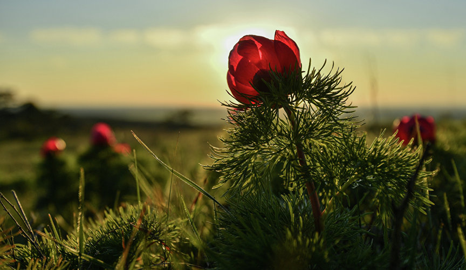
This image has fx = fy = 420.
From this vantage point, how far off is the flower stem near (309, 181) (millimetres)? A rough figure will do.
344 millimetres

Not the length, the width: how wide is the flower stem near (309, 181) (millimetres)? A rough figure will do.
5 millimetres

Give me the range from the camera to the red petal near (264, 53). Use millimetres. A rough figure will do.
345 millimetres

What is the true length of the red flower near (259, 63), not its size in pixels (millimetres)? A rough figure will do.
64 millimetres

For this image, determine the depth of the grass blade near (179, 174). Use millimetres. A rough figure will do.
362 millimetres

